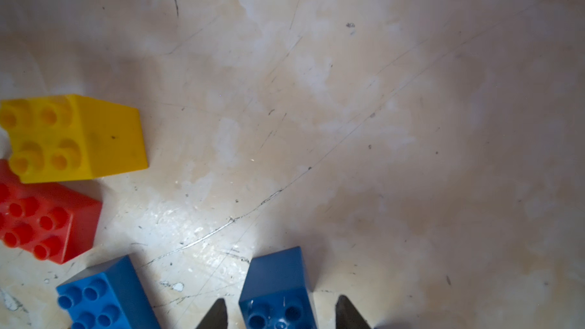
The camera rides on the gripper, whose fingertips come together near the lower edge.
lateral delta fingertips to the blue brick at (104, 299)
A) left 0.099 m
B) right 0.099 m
A) left 0.099 m
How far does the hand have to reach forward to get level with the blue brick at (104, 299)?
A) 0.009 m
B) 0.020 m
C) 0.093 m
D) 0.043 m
B) 0.020 m
